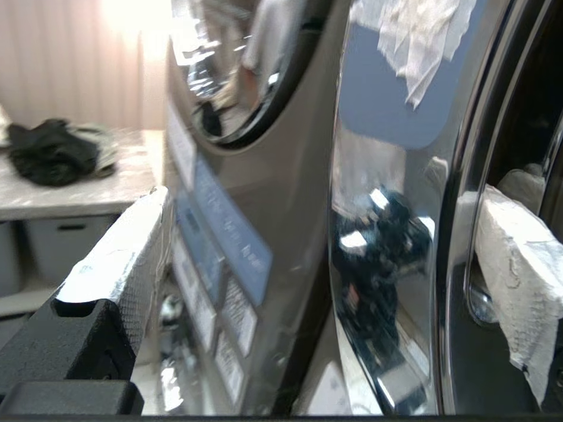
<question>What's nearer the camera in this picture, the surface at (149, 37) or the surface at (318, 190)?</question>
<answer>Pretty sure it's the surface at (318, 190).</answer>
<question>Let me know the depth of the surface at (261, 70).</question>
<answer>Maybe 47.6cm.</answer>
<question>If I'm looking through this camera, how far away is the surface at (226, 236)?</question>
<answer>I'd say 58.9cm.</answer>
<question>Relative to the surface at (288, 124), how far back does the surface at (58, 16) sit?</question>
<answer>I'd say 86.0cm.</answer>
